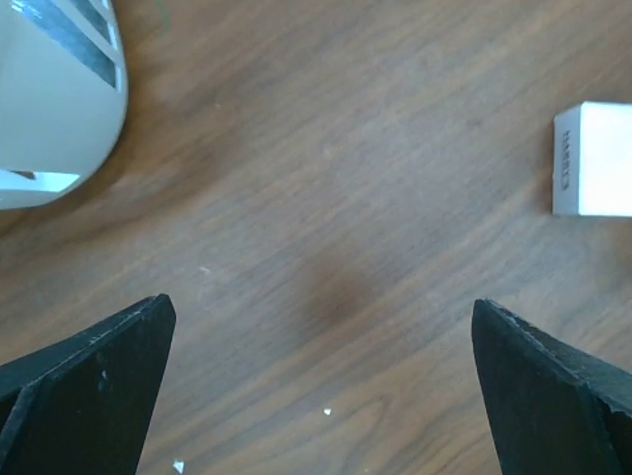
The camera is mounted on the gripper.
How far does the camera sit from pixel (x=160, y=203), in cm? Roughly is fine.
29cm

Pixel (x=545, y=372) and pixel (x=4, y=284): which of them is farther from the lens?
Pixel (x=4, y=284)

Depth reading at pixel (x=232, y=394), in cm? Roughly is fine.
29cm

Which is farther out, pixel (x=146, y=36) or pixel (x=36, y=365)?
Pixel (x=146, y=36)

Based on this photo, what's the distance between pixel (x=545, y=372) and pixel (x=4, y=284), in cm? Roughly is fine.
30cm

